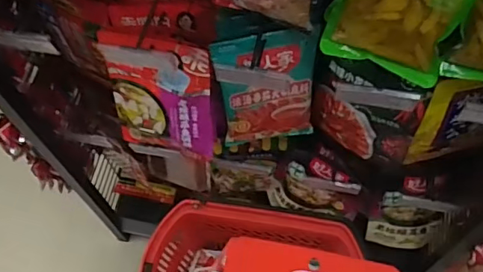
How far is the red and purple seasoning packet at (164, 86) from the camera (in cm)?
80.9
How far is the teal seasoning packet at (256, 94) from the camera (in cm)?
83.2
